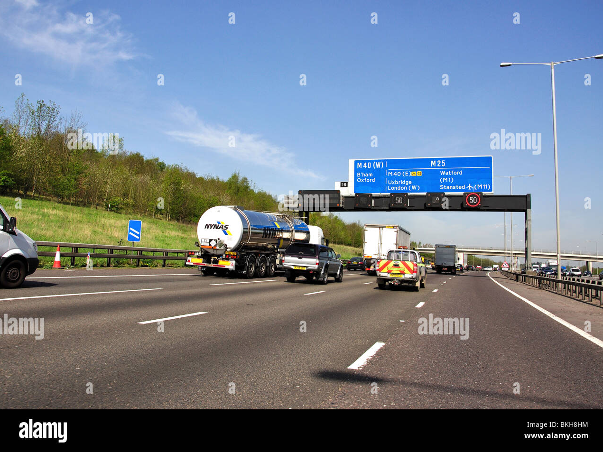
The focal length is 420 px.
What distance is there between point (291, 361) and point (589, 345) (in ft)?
19.0

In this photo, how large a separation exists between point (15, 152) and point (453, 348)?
4551 cm

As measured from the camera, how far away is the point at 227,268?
21160 millimetres

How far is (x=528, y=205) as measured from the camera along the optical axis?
111 feet

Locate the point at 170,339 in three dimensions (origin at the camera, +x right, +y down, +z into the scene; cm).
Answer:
(-206, 178, 668)

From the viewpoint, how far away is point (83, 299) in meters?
10.3

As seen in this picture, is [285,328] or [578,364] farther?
[285,328]

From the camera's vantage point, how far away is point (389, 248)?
35.0m

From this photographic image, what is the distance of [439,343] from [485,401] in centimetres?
316

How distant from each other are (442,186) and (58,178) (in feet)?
124

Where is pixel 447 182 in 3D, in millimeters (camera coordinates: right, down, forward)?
(11231, -3316, 32537)

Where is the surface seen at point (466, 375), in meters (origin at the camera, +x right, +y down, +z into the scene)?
(2.10, 1.90, 5.39)

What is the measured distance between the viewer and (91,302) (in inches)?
389

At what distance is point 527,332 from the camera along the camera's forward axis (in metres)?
9.02

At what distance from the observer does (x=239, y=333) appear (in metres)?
7.44

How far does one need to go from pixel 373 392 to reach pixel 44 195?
51498 mm

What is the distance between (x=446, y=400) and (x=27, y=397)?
160 inches

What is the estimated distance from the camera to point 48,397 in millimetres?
3965
